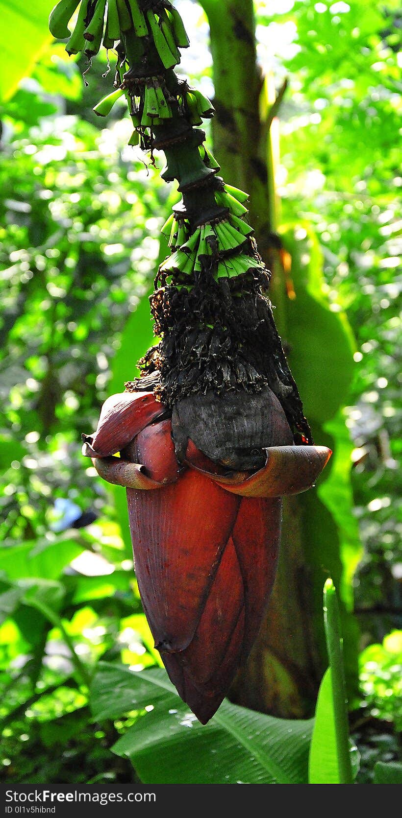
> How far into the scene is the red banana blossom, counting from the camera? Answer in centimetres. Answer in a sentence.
That's 75.2 cm.
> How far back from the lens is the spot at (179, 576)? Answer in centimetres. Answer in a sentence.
The spot at (179, 576) sits about 75.8 cm away.
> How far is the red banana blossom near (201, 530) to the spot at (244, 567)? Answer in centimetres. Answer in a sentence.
I get 5.0 cm.
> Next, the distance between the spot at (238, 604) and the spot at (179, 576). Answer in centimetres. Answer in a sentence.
They're about 5.4 cm apart.
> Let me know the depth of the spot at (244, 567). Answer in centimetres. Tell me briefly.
Depth: 77.2 cm.
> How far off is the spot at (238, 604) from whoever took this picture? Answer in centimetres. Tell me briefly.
Depth: 77.3 cm.
